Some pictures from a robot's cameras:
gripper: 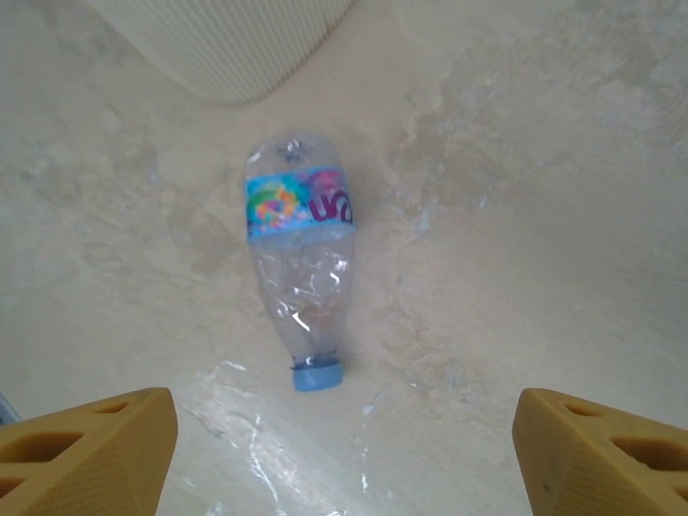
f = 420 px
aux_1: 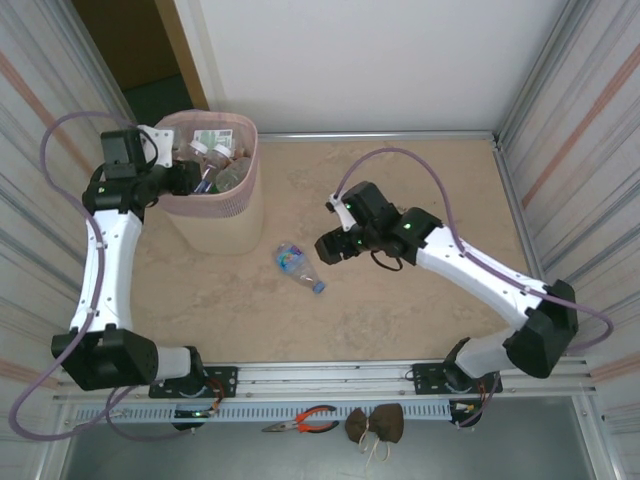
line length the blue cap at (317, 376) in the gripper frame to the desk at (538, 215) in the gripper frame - 0.179 metres
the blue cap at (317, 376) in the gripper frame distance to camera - 0.258 metres
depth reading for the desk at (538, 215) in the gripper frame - 0.283 metres
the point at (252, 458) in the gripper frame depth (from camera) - 0.289 metres
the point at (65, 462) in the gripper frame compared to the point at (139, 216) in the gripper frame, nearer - The point at (65, 462) in the gripper frame
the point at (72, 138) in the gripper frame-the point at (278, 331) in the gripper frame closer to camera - The point at (278, 331) in the gripper frame
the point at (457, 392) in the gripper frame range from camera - 0.271 metres
